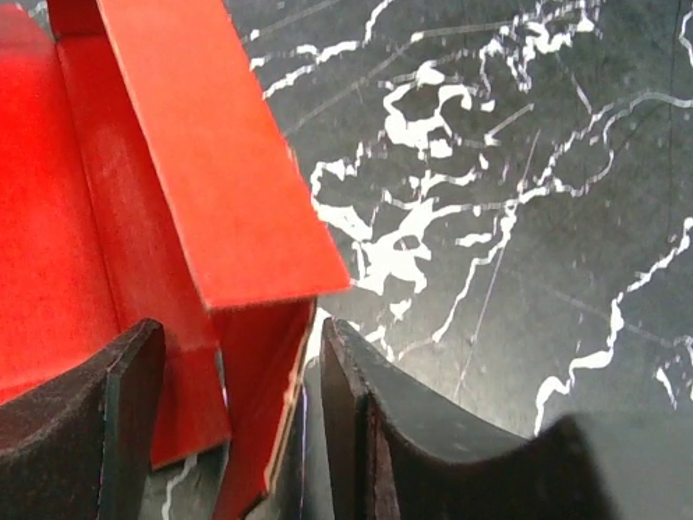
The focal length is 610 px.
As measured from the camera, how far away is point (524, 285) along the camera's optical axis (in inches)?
7.70

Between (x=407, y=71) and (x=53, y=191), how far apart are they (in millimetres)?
133

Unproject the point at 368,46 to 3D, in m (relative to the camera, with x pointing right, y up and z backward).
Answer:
(0.008, 0.080, -0.229)

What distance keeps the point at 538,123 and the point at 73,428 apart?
20.0cm

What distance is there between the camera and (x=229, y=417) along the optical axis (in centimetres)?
14.6

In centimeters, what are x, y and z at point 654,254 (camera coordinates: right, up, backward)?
(10.1, 0.2, -21.4)

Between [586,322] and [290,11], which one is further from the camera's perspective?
[290,11]

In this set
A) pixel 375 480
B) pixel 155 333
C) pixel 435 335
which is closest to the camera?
pixel 375 480

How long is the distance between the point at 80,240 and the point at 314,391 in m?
0.077

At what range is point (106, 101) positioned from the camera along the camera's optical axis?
0.181 meters

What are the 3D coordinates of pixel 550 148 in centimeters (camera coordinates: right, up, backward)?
(7.2, 4.0, -22.6)

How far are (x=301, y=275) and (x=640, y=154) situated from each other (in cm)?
19.7

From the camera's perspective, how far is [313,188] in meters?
0.193

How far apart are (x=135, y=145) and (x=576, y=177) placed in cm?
15.0

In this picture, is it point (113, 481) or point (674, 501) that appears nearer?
point (674, 501)

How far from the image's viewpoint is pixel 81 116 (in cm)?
17.8

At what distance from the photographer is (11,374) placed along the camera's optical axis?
0.139m

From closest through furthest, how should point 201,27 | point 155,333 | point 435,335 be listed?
point 201,27 < point 155,333 < point 435,335

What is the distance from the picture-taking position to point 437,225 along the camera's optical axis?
0.650ft

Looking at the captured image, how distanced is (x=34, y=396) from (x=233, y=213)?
0.043m

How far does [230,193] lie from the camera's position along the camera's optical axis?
0.268 ft

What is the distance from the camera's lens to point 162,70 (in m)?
0.091

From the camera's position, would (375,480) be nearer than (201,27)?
Yes
